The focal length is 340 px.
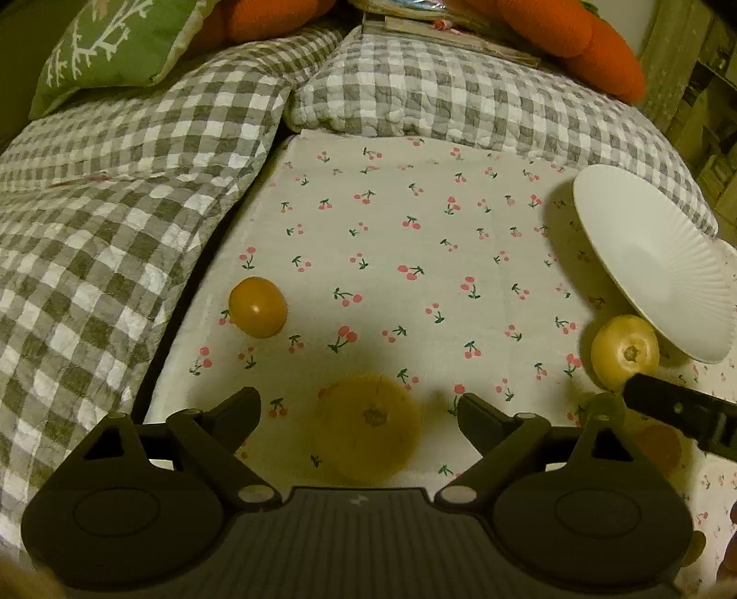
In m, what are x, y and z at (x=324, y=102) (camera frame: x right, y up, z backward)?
(-0.031, 0.200, -0.277)

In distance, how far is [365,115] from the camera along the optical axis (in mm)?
281

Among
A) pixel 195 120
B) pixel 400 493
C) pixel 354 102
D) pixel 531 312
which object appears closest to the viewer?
pixel 400 493

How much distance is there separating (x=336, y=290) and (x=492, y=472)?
0.164m

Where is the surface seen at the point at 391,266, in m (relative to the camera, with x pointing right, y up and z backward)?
(0.022, 0.033, -0.226)

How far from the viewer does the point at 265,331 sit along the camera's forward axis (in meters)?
0.192

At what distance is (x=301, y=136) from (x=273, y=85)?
69 mm

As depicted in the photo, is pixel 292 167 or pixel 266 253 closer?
pixel 266 253

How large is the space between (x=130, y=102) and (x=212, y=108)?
0.436 ft

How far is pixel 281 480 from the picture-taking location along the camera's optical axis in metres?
0.158

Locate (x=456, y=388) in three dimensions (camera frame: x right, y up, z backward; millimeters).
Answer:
(56, -41, -185)

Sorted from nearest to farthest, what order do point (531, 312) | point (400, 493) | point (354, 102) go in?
point (400, 493) < point (531, 312) < point (354, 102)

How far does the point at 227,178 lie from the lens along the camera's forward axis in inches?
8.82

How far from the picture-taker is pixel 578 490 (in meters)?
0.053

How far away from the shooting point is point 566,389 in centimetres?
18.4

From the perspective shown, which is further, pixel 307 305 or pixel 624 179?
pixel 624 179

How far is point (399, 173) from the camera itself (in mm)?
269

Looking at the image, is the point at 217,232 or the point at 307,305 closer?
the point at 307,305

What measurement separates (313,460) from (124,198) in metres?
0.209

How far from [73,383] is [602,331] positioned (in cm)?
31.3

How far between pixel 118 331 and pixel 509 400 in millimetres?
228

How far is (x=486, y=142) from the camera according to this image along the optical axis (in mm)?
295

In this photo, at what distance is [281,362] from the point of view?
0.628 feet
